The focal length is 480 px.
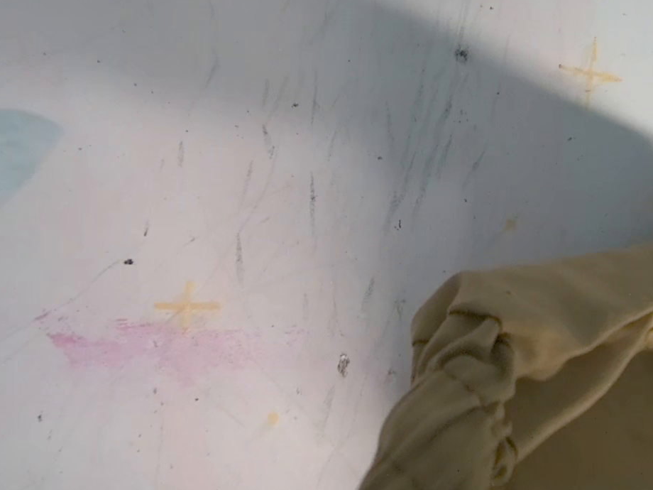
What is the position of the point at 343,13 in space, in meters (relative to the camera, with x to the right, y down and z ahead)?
(0.008, -0.091, 0.199)

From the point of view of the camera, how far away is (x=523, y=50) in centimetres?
19.8

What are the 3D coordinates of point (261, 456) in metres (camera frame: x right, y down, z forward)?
(-0.023, 0.079, 0.208)

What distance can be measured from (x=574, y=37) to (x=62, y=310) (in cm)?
23.6

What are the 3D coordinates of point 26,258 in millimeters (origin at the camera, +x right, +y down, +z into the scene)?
(-106, 4, 207)

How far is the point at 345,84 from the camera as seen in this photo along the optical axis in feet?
0.658

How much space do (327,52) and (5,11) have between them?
116 mm

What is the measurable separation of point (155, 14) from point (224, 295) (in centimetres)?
10.6

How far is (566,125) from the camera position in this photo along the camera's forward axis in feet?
0.650

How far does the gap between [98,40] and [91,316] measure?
0.098 metres

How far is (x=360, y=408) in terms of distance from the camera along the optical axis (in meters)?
0.206

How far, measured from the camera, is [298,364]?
20.6 centimetres

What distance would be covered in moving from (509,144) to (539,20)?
0.182 feet

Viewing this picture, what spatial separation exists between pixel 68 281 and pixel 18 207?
0.101ft

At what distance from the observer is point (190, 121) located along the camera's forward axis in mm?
203

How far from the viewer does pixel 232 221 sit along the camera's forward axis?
0.670ft

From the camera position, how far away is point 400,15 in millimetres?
199

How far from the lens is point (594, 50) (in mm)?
197
